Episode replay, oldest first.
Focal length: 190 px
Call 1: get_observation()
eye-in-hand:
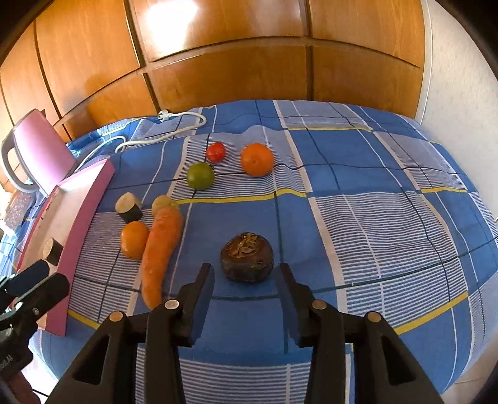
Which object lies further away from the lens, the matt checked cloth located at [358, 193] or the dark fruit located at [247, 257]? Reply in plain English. The matt checked cloth lies farther out.
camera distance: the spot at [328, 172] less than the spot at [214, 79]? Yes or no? yes
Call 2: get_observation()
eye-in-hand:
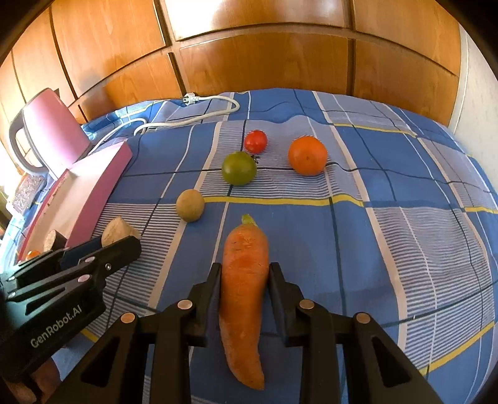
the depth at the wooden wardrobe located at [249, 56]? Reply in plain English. Depth: 0.296 m.
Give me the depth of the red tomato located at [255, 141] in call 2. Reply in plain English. I'd estimate 0.203 m.
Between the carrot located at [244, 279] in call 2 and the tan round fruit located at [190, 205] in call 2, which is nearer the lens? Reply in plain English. The carrot is closest.
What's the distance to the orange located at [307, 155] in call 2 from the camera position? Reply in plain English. It's roughly 0.162 m from the lens.
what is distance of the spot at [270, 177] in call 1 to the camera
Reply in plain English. The depth is 0.218 m.
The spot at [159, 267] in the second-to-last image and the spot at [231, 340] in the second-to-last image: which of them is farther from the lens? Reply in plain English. The spot at [159, 267] in the second-to-last image is further.
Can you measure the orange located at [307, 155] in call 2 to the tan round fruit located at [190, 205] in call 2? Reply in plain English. Estimated: 0.113 m.
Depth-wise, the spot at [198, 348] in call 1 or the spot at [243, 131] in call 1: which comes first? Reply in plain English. The spot at [198, 348] in call 1, it seems.
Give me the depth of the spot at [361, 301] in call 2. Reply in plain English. About 0.098 m from the camera.
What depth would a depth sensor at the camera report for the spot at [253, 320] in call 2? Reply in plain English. The camera is 0.094 m from the spot at [253, 320] in call 2.
